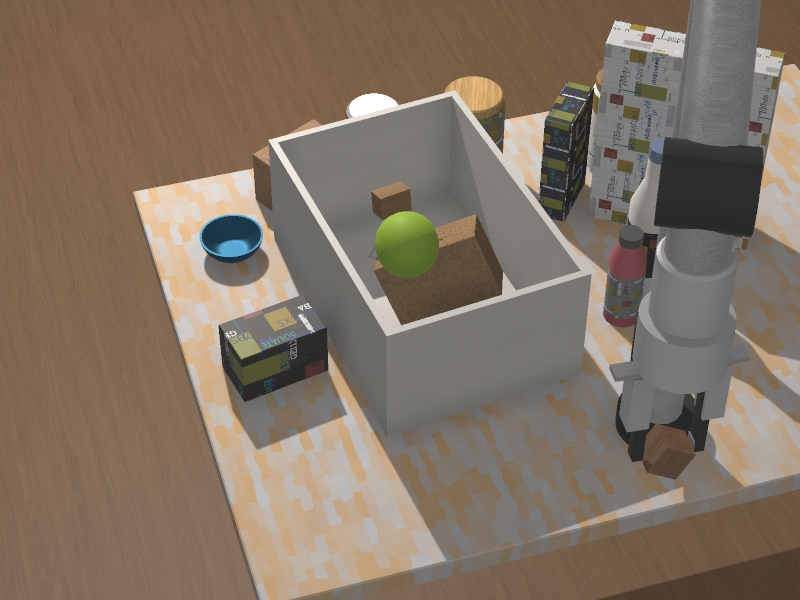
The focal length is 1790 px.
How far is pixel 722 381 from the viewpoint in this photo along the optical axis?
160.6 centimetres

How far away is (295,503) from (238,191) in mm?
558

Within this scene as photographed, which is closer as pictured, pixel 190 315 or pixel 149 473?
pixel 190 315

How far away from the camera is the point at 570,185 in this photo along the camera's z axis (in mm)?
2377

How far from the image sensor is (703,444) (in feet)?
5.46

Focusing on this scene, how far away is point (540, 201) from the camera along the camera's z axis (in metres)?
2.40

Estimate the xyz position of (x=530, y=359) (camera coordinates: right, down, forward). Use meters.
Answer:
(0.156, 0.071, 2.143)

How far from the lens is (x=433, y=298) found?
221.2cm

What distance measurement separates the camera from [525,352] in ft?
6.99

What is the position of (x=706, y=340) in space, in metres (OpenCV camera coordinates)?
(0.262, 0.035, 1.531)

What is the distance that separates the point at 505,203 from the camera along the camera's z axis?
2.25 m

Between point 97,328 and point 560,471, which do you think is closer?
point 560,471

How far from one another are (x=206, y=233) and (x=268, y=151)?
0.14 metres

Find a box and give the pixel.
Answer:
(449, 275)

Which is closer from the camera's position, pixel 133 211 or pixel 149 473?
pixel 149 473

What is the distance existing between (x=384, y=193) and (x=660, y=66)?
0.38 metres

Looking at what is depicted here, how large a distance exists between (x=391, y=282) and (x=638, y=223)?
1.032 feet

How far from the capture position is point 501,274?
2.23 meters
